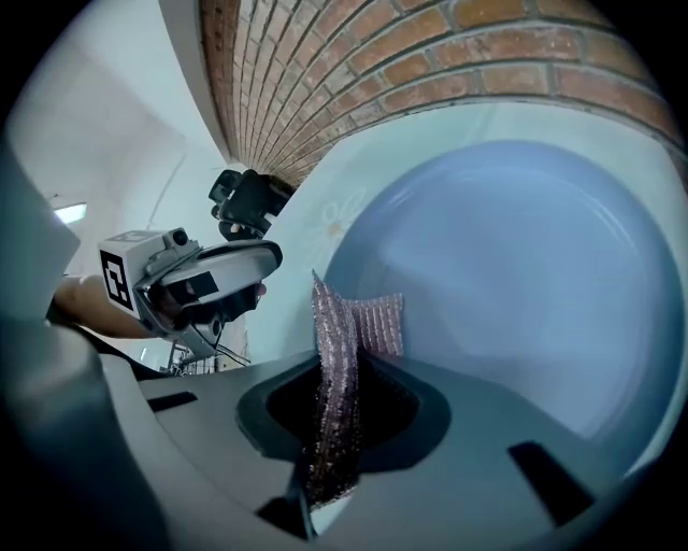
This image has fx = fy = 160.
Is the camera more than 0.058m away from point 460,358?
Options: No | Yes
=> Yes
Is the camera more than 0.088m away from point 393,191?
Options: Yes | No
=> Yes
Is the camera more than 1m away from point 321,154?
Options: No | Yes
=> No
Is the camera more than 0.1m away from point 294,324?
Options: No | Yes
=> Yes
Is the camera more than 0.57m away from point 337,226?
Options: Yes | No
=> No
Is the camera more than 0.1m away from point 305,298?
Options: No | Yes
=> Yes
